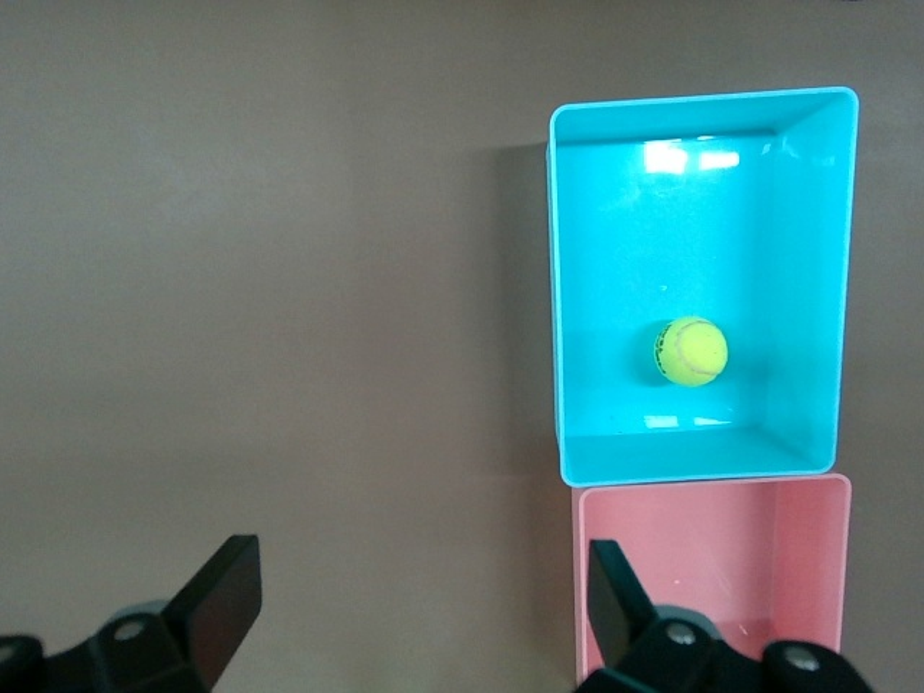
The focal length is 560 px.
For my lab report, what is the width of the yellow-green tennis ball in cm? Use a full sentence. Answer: The real width of the yellow-green tennis ball is roughly 6.4 centimetres.
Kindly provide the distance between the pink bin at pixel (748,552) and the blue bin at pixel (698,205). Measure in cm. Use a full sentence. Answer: The Euclidean distance from the pink bin at pixel (748,552) to the blue bin at pixel (698,205) measures 37.6 centimetres.
